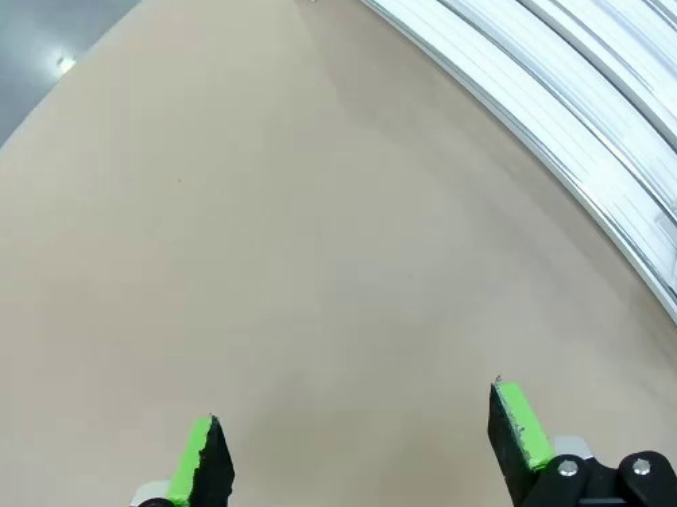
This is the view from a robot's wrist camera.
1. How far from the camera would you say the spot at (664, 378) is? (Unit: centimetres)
21.7 cm
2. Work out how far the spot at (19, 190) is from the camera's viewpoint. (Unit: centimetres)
29.2 cm
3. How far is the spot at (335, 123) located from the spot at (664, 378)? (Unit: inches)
9.0 in
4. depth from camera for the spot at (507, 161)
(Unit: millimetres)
245 mm
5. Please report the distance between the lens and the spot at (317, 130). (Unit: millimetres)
263 mm
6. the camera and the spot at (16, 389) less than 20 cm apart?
no
